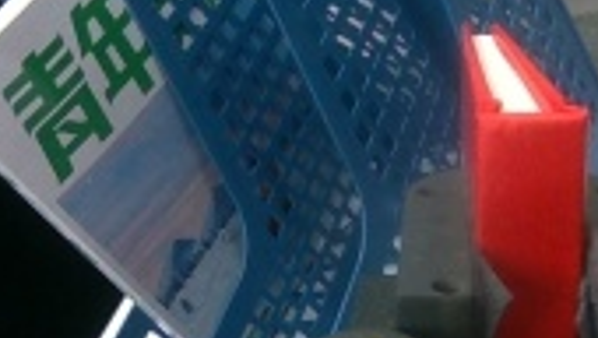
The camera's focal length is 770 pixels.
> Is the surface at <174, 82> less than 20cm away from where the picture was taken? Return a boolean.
False
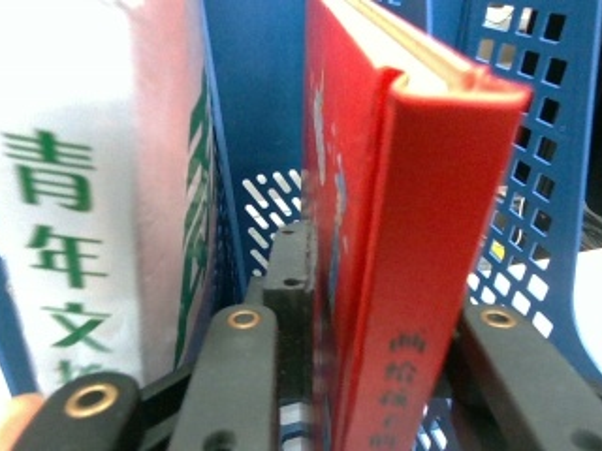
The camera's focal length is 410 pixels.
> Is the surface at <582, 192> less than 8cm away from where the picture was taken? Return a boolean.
False
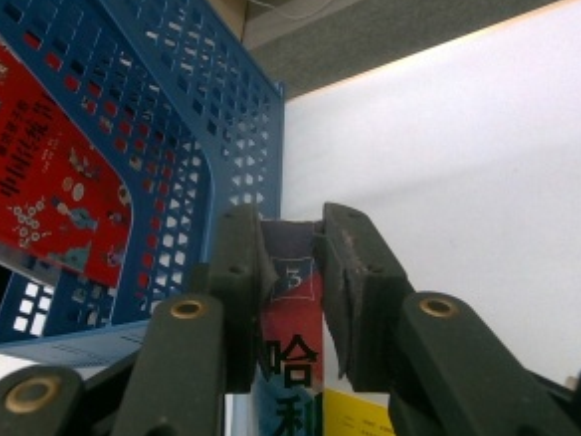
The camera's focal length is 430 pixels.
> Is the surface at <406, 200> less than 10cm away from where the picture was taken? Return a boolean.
False
